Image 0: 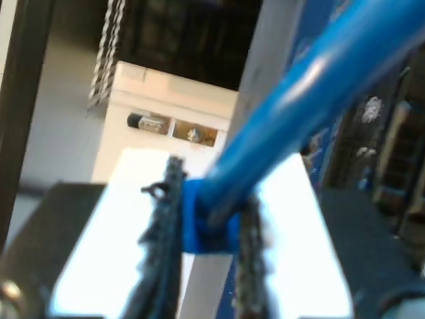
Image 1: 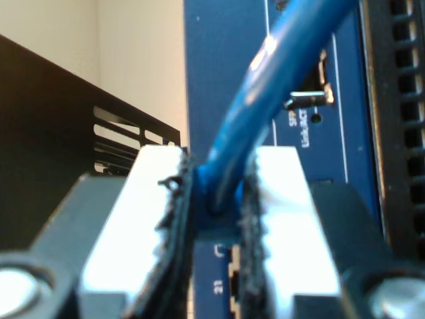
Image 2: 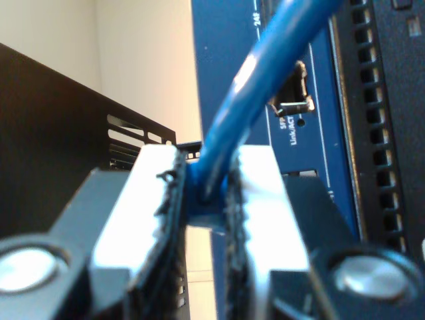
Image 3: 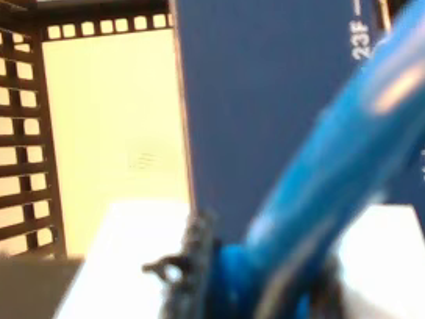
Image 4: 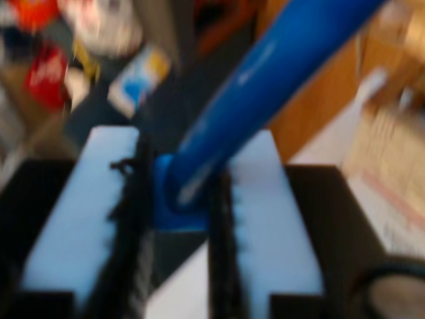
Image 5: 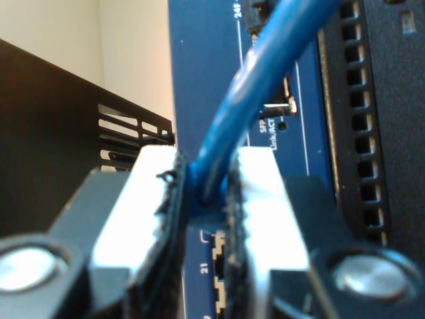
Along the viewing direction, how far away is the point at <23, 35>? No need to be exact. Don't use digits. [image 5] Eight feet.
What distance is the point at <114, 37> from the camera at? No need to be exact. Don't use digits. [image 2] Eleven feet.
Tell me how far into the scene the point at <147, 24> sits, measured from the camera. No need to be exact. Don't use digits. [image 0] Nine feet.
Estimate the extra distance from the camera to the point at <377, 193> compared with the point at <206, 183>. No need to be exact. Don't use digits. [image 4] Five feet.
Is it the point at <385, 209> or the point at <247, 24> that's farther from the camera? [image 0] The point at <247, 24>.
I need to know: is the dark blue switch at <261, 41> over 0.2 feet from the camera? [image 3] Yes.
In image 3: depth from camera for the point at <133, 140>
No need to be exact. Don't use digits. Seven feet.
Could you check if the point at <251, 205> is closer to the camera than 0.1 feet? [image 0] No.
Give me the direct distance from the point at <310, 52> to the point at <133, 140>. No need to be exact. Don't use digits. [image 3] Six feet.
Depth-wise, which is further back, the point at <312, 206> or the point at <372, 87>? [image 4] The point at <372, 87>.
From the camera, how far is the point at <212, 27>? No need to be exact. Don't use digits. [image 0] Nine feet.
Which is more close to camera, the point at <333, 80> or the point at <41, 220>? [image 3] The point at <333, 80>.
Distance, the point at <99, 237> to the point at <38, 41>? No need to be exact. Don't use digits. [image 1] Ten feet.
